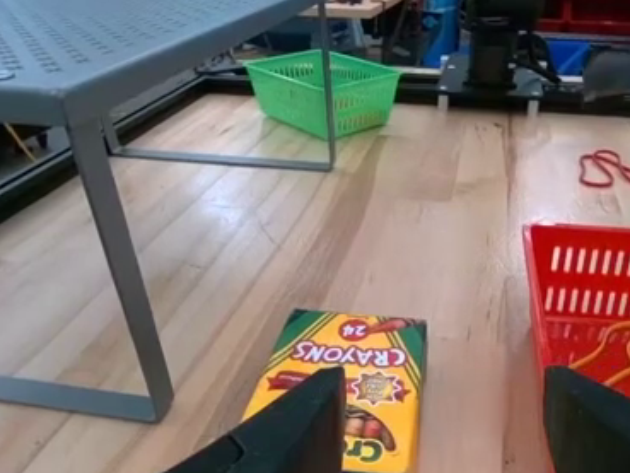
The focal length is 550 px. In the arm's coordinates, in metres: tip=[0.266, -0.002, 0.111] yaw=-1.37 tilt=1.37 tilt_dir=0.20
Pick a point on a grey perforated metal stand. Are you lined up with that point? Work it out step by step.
Grey perforated metal stand: pixel (53, 57)
Where the gripper would land, going straight down: below the picture
Offset right in the picture ≈ -0.144 m
Offset up in the picture ≈ 0.149 m
Picture right, in the arm's axes = (cos(yaw), sin(yaw)) = (cos(-1.37), sin(-1.37)) = (0.199, -0.980)
Picture up, in the arm's axes = (-sin(yaw), cos(yaw)) = (0.980, 0.199)
Move = offset right × picture right + offset up × picture up = -0.144 × (0.199, -0.980) + 0.149 × (0.980, 0.199) = (0.117, 0.171) m
New position = tip + move = (0.266, -0.002) + (0.117, 0.171) = (0.383, 0.169) m
Length of the move = √(0.117² + 0.171²) = 0.207 m
Lined up (within 0.02 m)? 0.207 ≥ 0.02, so no
